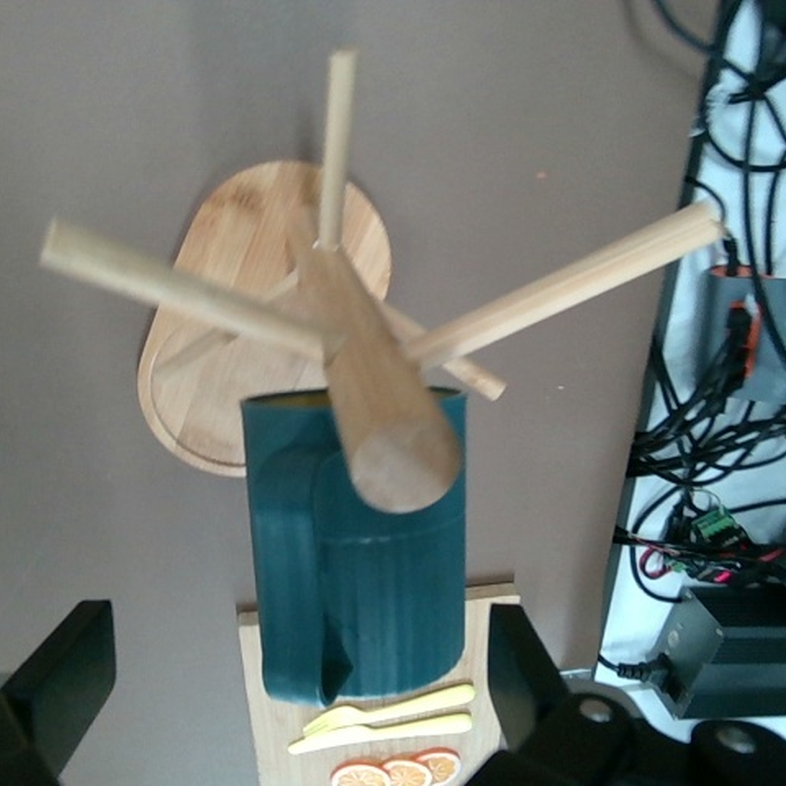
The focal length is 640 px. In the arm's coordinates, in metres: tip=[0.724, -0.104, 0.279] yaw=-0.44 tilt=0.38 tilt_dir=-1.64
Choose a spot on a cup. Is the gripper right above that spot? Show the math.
Cup: pixel (359, 582)
Where the gripper would land: (297, 609)
Error right in the picture ≈ 0.018 m
Error up in the picture ≈ 0.007 m
Picture right, in the arm's axes = (cos(yaw), sin(yaw)) = (cos(-0.44), sin(-0.44)) = (0.905, -0.426)
Picture up, in the arm's axes = (-sin(yaw), cos(yaw)) = (0.426, 0.905)
Move = error right · picture right + error up · picture up = 0.018 · (0.905, -0.426) + 0.007 · (0.426, 0.905) = (0.019, -0.001) m
Goal = tip + move = (0.724, -0.104) + (0.019, -0.001) = (0.743, -0.105) m
Distance to move = √(0.019² + (-0.001)²) = 0.019 m
Lined up (within 0.02 m)? 0.019 < 0.02, so yes
